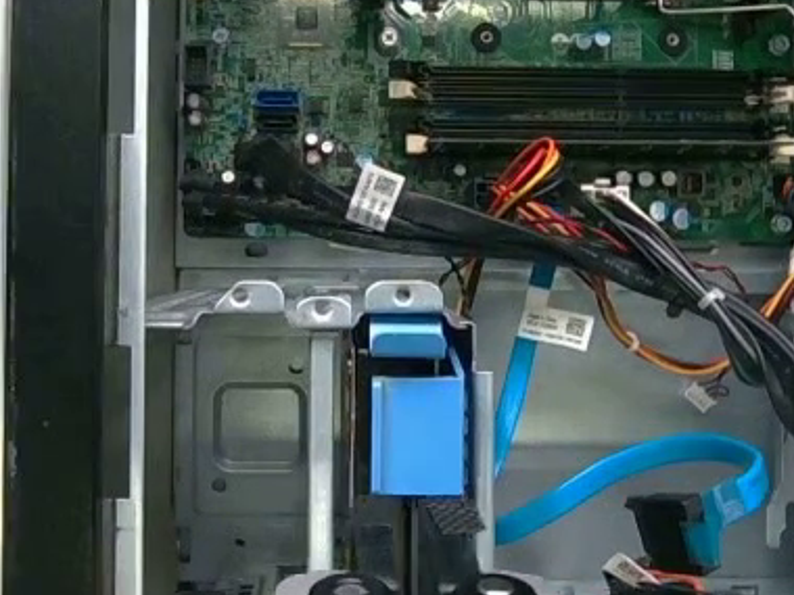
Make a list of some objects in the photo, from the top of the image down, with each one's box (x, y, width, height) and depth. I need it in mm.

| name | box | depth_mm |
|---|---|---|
| black RAM slot | [416, 69, 349, 37] | 322 |
| black RAM slot | [424, 88, 326, 25] | 320 |
| black RAM slot | [407, 121, 366, 38] | 313 |
| blue plastic latch | [370, 315, 77, 44] | 181 |
| blue plastic latch | [370, 376, 96, 121] | 185 |

